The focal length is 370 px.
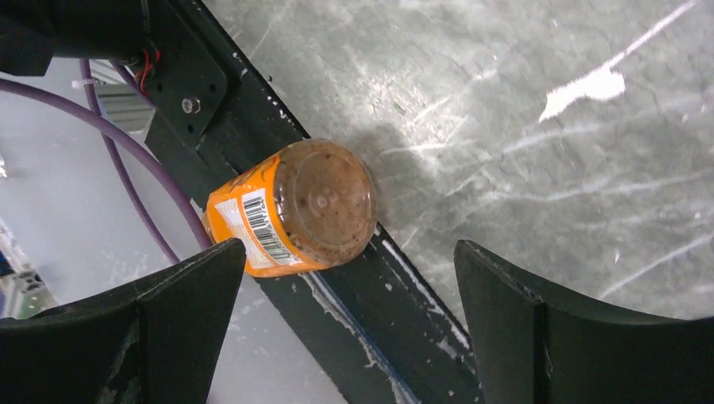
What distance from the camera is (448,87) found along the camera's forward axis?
17.9cm

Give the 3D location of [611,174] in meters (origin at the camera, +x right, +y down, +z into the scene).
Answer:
(0.107, -0.011, 0.156)

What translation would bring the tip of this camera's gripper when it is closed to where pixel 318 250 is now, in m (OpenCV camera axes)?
(-0.015, 0.005, 0.022)

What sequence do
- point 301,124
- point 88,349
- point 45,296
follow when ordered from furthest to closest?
point 45,296, point 301,124, point 88,349

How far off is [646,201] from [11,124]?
59.9 centimetres

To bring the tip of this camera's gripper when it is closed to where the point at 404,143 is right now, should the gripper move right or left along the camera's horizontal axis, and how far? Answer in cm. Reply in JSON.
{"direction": "right", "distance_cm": 2.8}

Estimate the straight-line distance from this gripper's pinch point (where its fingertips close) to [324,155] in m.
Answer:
0.048

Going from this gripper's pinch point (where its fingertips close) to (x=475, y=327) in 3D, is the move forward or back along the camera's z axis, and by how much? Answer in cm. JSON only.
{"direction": "back", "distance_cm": 2.8}

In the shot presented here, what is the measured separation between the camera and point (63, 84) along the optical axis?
0.337 metres

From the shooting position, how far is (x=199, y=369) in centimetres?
11.0

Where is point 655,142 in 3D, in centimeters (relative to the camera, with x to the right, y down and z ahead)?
(11.8, -2.3, 14.6)

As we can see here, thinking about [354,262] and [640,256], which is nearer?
[640,256]

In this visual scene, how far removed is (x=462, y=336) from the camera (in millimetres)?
214

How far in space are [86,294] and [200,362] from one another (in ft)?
1.515

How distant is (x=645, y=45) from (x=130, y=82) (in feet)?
1.060

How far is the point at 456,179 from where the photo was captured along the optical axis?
0.190m

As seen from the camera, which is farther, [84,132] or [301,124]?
[84,132]

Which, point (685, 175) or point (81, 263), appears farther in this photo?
point (81, 263)

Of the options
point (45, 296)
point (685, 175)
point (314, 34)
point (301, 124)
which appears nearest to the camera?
point (685, 175)

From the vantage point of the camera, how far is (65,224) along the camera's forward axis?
0.427 m

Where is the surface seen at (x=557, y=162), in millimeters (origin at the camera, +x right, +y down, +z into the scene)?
(88, -17, 165)

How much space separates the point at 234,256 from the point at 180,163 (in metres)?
0.184

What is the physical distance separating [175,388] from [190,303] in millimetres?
22

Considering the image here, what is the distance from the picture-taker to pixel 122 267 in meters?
0.387

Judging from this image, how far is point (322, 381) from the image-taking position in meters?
0.280

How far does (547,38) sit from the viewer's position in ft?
0.504

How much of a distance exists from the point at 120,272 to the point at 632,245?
1.482ft
